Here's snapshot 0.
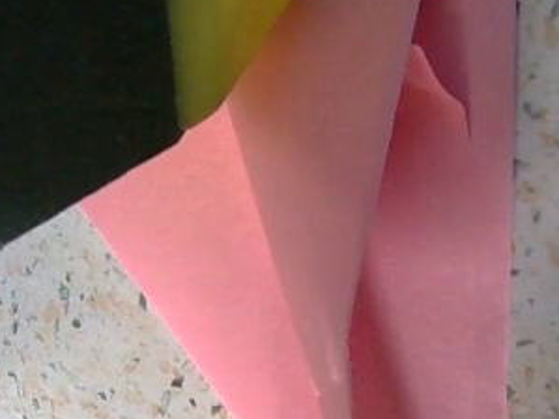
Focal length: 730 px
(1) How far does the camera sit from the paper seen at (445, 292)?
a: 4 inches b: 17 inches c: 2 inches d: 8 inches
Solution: a: 4 inches
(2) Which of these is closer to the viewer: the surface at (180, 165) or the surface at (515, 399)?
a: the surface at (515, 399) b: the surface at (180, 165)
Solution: a: the surface at (515, 399)
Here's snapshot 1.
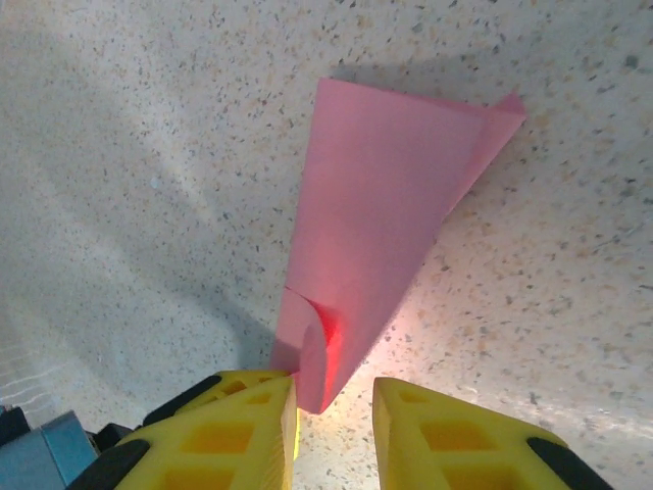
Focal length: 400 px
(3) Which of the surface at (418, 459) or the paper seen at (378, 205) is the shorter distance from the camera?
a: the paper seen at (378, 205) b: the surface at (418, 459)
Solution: b: the surface at (418, 459)
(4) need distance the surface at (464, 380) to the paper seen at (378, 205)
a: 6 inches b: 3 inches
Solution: b: 3 inches
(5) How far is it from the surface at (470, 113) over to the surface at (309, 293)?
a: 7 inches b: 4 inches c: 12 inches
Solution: b: 4 inches
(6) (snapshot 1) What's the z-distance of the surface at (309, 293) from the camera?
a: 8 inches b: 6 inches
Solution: a: 8 inches
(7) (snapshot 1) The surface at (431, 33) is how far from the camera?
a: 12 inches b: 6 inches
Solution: b: 6 inches
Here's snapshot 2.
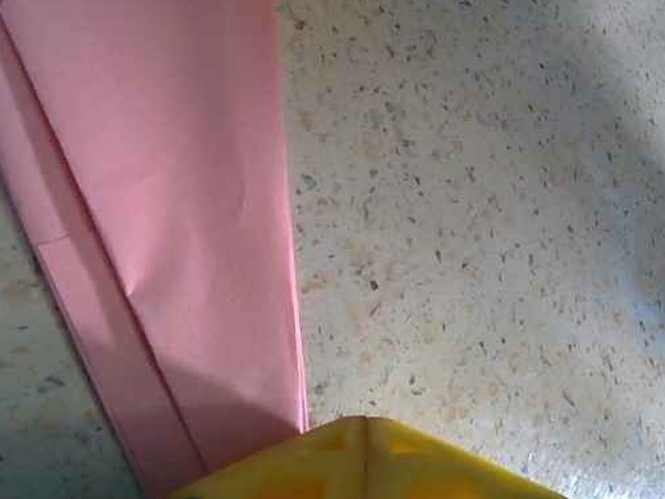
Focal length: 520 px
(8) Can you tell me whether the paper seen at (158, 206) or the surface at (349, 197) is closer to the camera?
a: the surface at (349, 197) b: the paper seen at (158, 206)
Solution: b: the paper seen at (158, 206)
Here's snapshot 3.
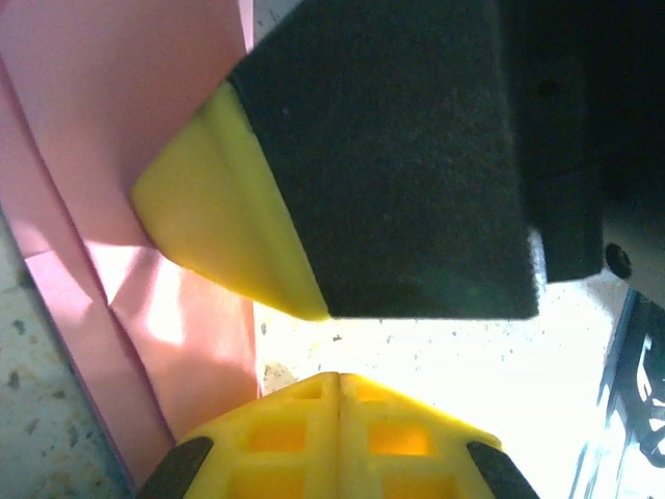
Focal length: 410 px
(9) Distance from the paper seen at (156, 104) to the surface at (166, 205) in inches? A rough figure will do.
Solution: 1 inch
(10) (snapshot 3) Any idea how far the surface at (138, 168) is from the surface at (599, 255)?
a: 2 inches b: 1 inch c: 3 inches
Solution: c: 3 inches
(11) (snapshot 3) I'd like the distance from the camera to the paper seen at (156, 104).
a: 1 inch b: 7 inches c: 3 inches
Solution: c: 3 inches
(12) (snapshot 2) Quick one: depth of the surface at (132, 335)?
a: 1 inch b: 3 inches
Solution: b: 3 inches
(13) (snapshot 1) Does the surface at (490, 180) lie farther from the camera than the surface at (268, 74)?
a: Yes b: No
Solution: b: No
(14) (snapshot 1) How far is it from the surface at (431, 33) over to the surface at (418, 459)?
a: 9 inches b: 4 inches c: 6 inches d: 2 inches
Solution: c: 6 inches
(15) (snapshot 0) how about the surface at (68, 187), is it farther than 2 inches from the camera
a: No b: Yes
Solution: b: Yes
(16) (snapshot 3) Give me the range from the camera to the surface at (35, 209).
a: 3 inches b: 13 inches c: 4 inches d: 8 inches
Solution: a: 3 inches
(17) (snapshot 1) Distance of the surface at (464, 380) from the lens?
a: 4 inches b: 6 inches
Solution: b: 6 inches
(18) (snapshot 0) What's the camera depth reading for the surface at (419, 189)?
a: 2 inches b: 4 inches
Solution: b: 4 inches
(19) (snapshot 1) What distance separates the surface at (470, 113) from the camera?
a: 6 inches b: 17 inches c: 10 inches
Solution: a: 6 inches
